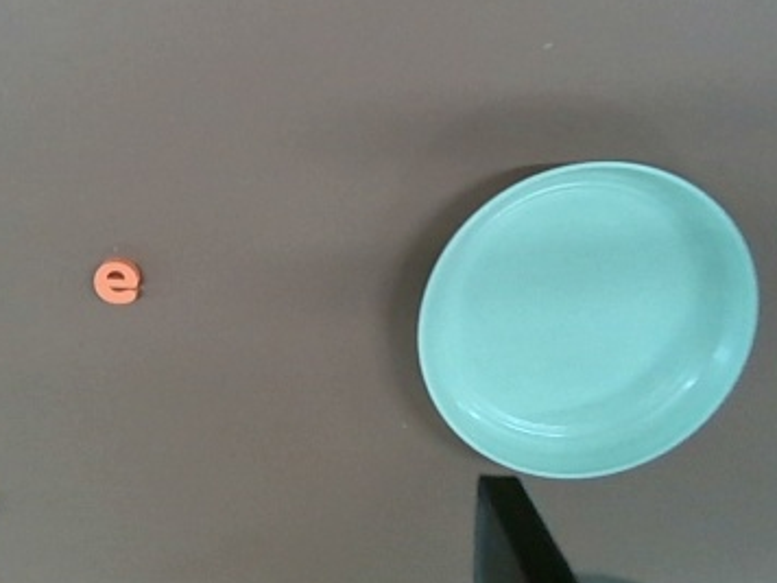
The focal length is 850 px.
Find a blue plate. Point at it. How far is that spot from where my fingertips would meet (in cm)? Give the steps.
Where the fingertips would meet: pixel (237, 494), depth: about 16.4 cm
Blue plate: pixel (590, 308), depth: about 50.4 cm
Ahead = object depth - fingertip depth = 50.4 - 16.4 = 34.0 cm
Right of the fingertips: about 18.8 cm
Down from the fingertips: about 1.3 cm
Straight-line distance = sqrt(ahead^2 + right^2 + down^2) = sqrt(34.0^2 + 18.8^2 + 1.3^2) = 38.9 cm
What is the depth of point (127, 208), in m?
0.481
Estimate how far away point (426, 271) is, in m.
0.498
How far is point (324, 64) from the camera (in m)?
0.463
